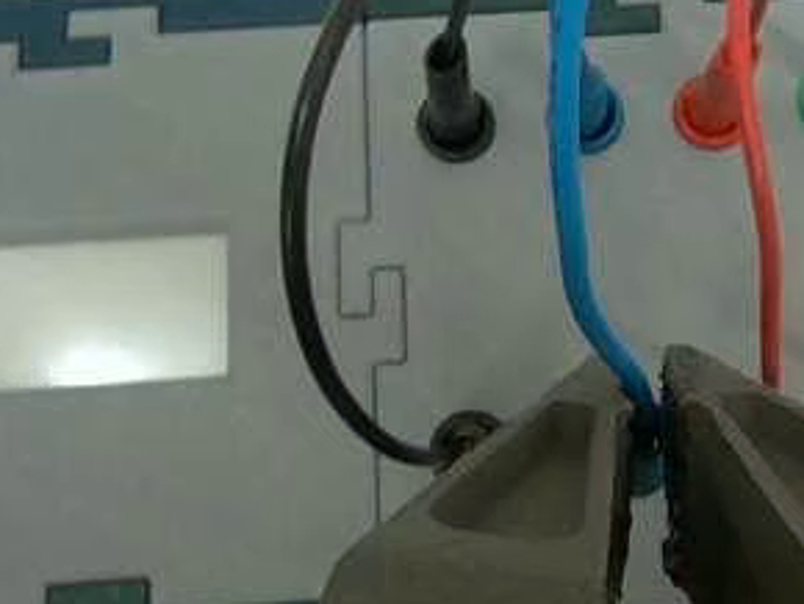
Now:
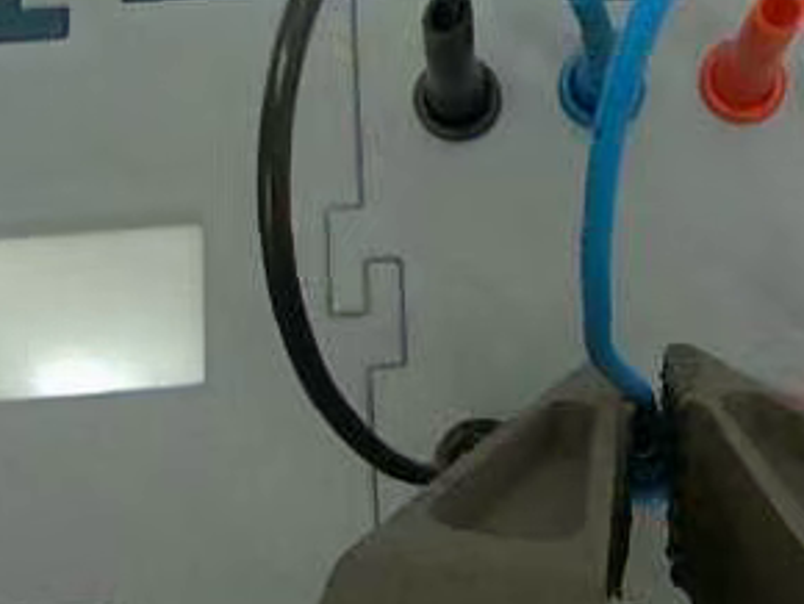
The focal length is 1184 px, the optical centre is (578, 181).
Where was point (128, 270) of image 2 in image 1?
[163, 273]
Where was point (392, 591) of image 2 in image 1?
on the gripper
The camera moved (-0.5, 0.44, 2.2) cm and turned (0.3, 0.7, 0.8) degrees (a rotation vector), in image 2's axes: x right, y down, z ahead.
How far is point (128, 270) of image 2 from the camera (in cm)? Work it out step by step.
In image 1: (163, 273)
Lens distortion: small
With the camera's turn undone = (163, 273) rotated by (-0.3, -0.7, -0.8) degrees = (148, 286)
Parallax in x = 148 - 128 = 20 px
Pixels from centre = 148 - 578 = -430 px
Depth = (focal length · move right - pixels from centre · move ahead) / parallax = (1184 · (-0.5) - (-430) · 2.2) / 20 = (-592 - (-946)) / 20 = 354 / 20 = 17.7 cm
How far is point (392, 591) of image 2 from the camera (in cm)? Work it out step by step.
In image 1: it moves with the camera, so can't triangulate
Estimated depth ≈ 7.7 cm
